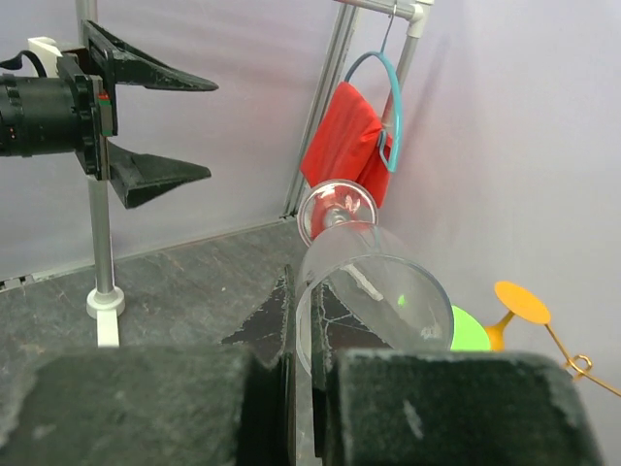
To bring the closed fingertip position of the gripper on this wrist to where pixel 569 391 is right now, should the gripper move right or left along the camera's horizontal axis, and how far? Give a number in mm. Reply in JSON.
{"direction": "right", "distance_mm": 24}

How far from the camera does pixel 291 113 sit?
90.3cm

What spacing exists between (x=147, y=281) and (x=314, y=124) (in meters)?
0.535

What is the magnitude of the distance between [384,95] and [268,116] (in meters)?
0.264

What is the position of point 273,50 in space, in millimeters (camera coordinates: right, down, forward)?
(-76, -376, 774)

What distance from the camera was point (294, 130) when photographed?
94.2cm

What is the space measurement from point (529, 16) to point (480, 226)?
338 mm

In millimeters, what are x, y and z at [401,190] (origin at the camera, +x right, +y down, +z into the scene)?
(193, -92, 805)

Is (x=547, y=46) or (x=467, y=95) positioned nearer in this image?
(x=547, y=46)

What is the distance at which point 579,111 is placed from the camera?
542 millimetres

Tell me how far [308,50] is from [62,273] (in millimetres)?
669

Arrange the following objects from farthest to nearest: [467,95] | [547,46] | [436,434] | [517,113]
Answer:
[467,95]
[517,113]
[547,46]
[436,434]

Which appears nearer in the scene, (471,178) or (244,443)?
(244,443)

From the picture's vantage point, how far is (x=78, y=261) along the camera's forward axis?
0.757 m

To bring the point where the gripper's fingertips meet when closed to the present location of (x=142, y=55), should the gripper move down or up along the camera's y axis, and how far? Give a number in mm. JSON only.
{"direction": "up", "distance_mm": 158}

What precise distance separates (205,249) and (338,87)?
446 millimetres

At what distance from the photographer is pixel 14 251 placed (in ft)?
2.229

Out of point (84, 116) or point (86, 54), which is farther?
point (86, 54)

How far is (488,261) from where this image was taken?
2.256 ft

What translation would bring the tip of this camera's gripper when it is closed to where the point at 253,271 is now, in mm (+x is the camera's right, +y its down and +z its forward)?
(-121, 63, 674)

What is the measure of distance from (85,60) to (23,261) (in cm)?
56.1

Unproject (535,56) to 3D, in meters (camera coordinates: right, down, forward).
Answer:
(0.343, -0.271, 0.572)

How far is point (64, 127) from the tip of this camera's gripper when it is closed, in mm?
239

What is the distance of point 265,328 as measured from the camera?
0.282ft

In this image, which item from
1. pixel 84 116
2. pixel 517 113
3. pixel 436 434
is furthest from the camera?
pixel 517 113

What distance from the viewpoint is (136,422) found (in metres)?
0.031

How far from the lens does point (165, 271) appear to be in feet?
2.476
